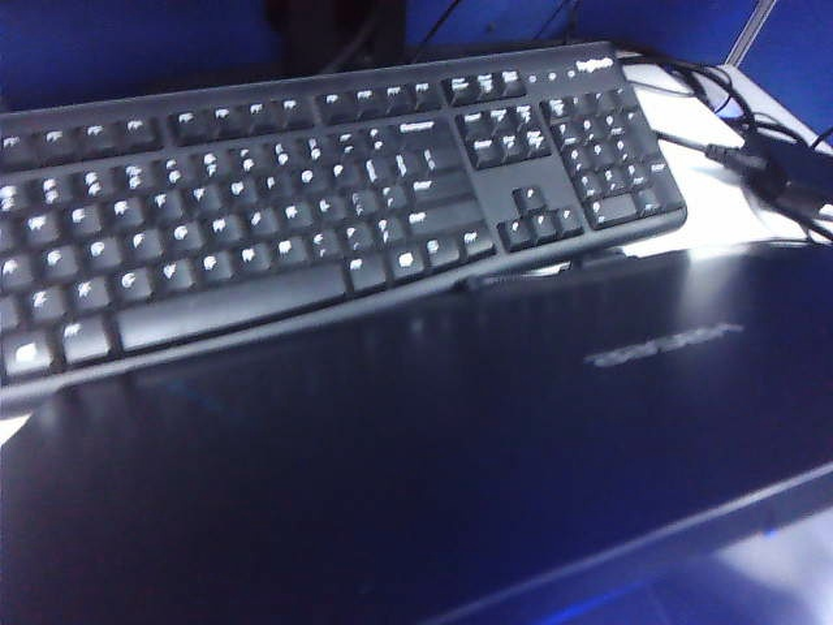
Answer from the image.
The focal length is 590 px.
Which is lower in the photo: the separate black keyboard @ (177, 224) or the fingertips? The fingertips.
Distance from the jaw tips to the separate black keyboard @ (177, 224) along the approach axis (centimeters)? 22.4 centimeters.
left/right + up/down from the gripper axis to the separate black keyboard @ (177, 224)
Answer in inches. 4.8 inches left, 1.1 inches down.
